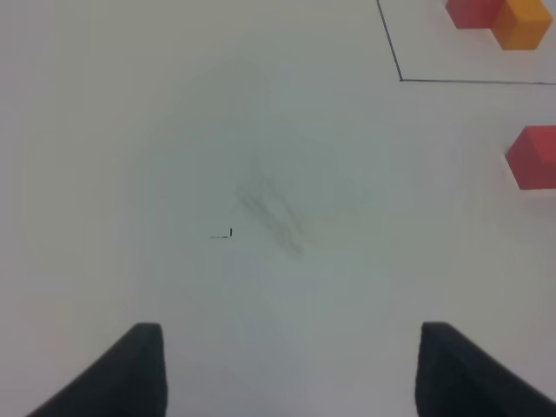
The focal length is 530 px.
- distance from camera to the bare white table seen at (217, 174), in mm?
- 461 millimetres
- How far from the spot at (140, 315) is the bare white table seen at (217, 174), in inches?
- 5.6 inches
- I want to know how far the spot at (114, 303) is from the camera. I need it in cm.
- 38.3 centimetres
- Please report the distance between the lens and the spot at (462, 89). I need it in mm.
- 557 millimetres
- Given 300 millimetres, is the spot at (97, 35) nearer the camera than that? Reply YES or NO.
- NO
